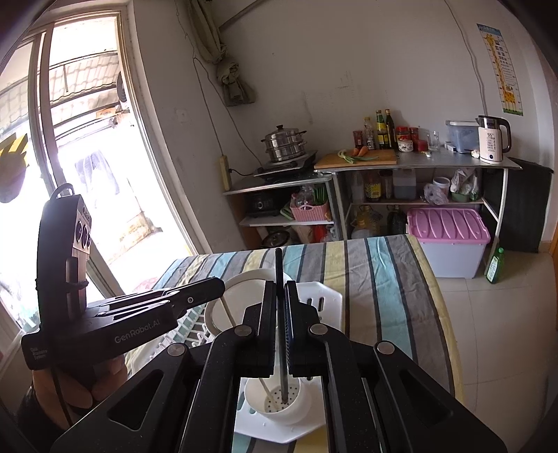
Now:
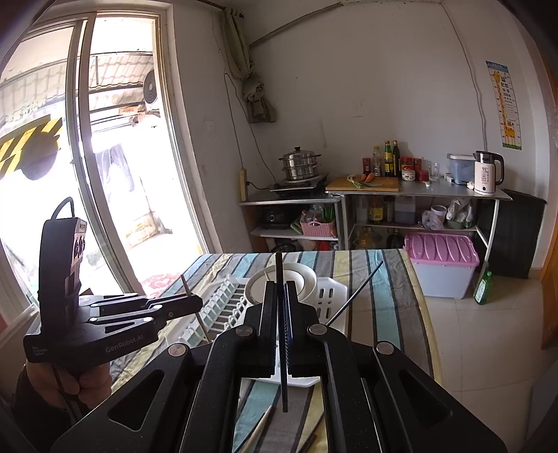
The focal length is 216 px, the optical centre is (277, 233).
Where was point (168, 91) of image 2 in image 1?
[134, 87]
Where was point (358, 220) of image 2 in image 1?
[354, 199]
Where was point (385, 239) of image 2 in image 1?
[386, 217]
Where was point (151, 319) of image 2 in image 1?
moved
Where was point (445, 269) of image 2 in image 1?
[454, 248]
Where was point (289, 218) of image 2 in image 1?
[279, 203]
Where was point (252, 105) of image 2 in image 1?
[228, 88]
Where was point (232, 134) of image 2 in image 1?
[207, 120]
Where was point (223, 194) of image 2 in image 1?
[204, 185]
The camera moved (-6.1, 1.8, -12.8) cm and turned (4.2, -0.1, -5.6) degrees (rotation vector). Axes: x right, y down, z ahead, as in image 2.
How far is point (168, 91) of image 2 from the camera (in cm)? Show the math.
Match in image 1: (134, 87)
Lens distortion: too large to triangulate
Depth ~ 100.1 cm
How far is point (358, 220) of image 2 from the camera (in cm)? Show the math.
Match in image 1: (354, 199)
Lens distortion: small
With the camera's turn undone = (354, 199) rotated by (-4.2, 0.1, 5.6) degrees = (356, 223)
Parallax in y = 223 - 220 = 3 px, too small to triangulate
Depth ~ 149.0 cm
